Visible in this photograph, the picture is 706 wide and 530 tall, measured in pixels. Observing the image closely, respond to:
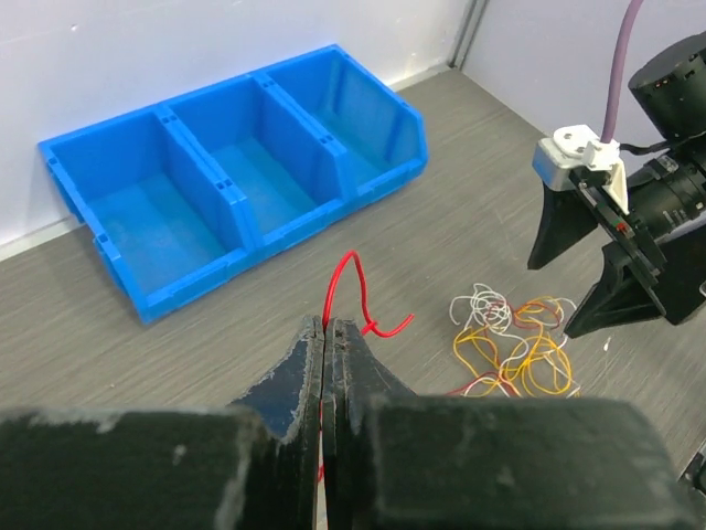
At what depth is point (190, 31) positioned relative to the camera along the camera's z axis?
22.92 inches

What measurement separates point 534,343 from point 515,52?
58.2 centimetres

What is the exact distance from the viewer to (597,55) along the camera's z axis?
0.803 m

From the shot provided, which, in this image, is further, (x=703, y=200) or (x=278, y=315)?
(x=278, y=315)

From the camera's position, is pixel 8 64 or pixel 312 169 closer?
pixel 8 64

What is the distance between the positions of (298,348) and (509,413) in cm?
8.2

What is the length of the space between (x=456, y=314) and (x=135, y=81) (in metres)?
0.504

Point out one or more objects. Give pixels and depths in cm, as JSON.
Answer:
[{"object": "back wall", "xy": [93, 66], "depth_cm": 53.1}]

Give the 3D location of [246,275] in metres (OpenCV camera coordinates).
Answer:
(-0.140, 0.014, 0.624)

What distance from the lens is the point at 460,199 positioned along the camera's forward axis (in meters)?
0.765

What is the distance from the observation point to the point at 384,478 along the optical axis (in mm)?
34

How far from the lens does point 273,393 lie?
0.084m

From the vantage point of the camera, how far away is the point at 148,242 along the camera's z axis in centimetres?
62.5

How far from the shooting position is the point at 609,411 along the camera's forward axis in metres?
0.035

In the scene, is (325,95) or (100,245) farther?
(325,95)

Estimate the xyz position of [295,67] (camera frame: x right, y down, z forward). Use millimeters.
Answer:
(-88, -300, 723)

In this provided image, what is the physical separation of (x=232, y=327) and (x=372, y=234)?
0.242 meters

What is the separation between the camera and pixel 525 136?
0.885 metres
